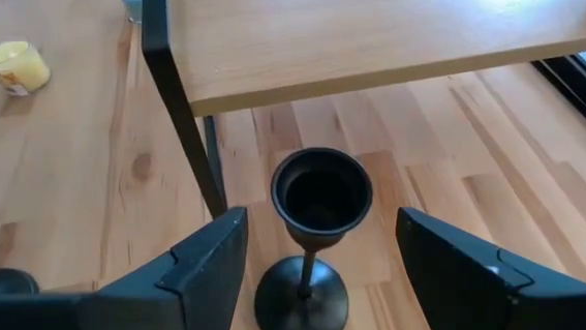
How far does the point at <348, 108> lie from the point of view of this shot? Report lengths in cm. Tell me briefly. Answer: Its depth is about 35.3 centimetres.
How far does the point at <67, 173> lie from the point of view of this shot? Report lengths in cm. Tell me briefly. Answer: Its depth is about 30.8 centimetres.
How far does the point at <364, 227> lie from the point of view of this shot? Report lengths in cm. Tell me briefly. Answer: Its depth is about 28.0 centimetres.
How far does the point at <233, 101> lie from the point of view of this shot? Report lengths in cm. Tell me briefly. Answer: Its depth is about 16.4 centimetres.
